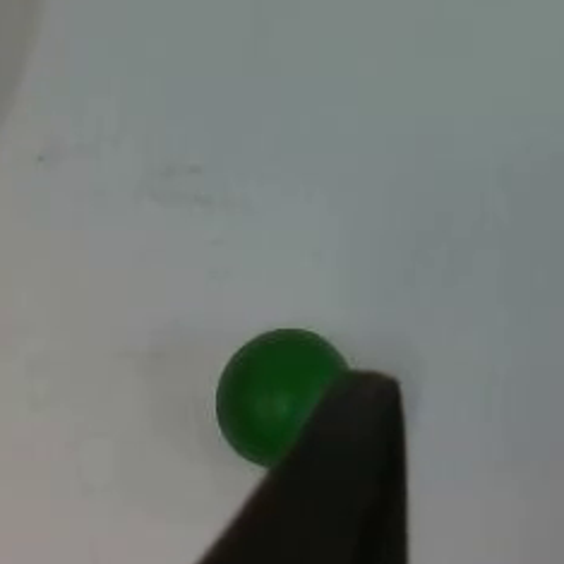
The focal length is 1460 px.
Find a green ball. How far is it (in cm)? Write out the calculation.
Position in the image: (277, 375)
Endpoints: (230, 444), (310, 334)
Span in pixels = √((310 − 230)² + (444 − 334)²) = 136 px
Real span ≈ 4.3 cm
Distance from the camera = focal length × real span ÷ span in pixels = 1460 × 4.3 ÷ 136 = 46.2 cm
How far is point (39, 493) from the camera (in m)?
0.478
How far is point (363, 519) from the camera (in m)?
0.090
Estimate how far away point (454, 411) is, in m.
0.500
